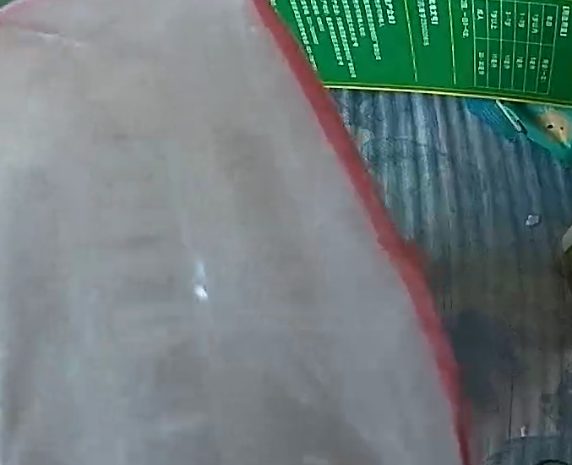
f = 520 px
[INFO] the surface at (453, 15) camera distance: 0.154 meters
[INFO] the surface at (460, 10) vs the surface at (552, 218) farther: the surface at (552, 218)
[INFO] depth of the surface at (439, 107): 0.214 meters
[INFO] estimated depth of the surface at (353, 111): 0.207 meters
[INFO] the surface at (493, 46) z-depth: 0.158 meters
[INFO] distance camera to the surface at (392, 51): 0.175 meters
